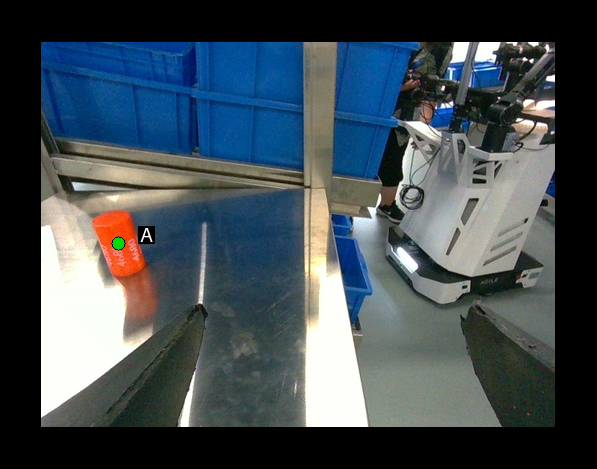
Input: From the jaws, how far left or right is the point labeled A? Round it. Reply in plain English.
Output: It comes to 26 cm left.
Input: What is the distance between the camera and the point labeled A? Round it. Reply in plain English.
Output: Around 44 cm.
